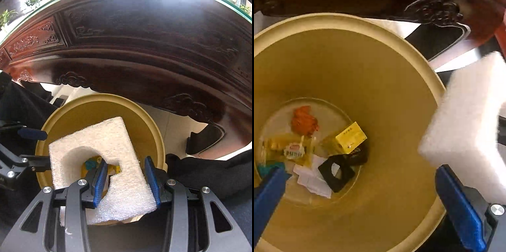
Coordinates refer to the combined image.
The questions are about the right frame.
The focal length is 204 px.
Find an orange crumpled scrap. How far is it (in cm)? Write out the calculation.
Location: (303, 120)
Opposite edges: (296, 108), (310, 137)
Size in pixels = sqrt((310 - 296)**2 + (137 - 108)**2) = 32 px
Actual size ~ 6.8 cm
Distance from the camera = focal length * actual size / size in pixels = 204 * 6.8 / 32 = 43.4 cm
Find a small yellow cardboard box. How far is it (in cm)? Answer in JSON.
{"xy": [351, 138], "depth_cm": 36.1}
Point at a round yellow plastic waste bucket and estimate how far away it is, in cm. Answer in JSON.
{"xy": [254, 77], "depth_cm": 20.4}
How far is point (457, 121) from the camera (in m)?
0.107
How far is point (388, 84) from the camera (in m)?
0.315
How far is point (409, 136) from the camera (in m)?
0.327
